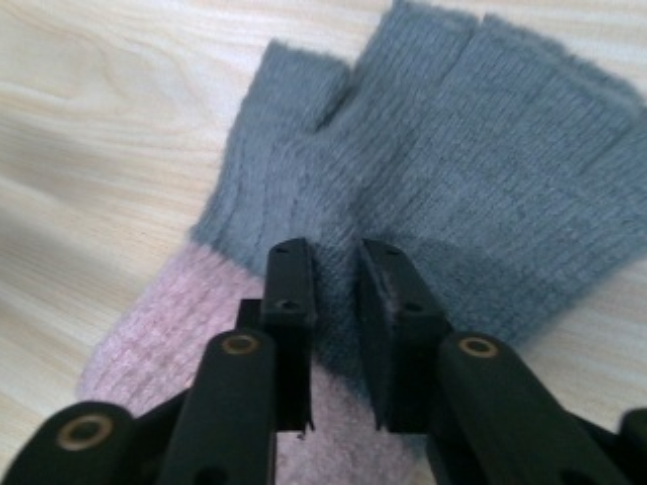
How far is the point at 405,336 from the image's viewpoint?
0.237 ft

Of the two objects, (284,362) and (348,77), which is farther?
(348,77)

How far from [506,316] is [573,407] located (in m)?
0.042

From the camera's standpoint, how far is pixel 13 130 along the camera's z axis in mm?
187

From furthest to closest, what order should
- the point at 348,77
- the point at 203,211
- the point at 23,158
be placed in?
the point at 23,158 → the point at 203,211 → the point at 348,77

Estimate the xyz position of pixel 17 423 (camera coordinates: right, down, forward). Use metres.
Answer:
(-0.122, 0.072, 0.164)

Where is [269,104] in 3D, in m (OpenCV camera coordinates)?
(-0.017, -0.045, 0.141)

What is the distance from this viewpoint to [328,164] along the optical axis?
120 millimetres

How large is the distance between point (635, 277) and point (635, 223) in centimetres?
2.4

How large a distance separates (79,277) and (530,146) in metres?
0.161

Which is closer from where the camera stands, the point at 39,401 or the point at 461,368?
the point at 461,368

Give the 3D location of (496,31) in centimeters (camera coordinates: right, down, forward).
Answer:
(4.2, -5.2, 11.1)

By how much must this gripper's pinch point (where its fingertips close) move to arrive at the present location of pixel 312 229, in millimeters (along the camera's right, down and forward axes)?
(-3, -10, 3)

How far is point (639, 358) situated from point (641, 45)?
8.7 centimetres

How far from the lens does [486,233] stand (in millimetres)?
104

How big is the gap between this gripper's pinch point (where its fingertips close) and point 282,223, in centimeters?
1.9

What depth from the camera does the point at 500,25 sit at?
0.374 ft

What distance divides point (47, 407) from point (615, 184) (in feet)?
0.644

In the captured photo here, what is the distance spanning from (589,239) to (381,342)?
55 millimetres

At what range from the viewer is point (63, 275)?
0.169 m

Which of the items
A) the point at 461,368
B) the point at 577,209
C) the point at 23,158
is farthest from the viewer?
the point at 23,158

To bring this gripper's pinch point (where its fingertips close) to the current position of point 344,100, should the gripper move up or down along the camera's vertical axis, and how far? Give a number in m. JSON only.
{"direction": "up", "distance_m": 0.048}

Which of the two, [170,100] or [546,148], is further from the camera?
[170,100]

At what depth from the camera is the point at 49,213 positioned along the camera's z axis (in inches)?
6.90

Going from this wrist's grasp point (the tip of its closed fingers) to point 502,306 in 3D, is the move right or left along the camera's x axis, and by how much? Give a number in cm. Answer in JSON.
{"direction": "right", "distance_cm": 4.0}

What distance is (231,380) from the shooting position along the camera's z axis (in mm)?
59

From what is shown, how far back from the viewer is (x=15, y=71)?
192mm
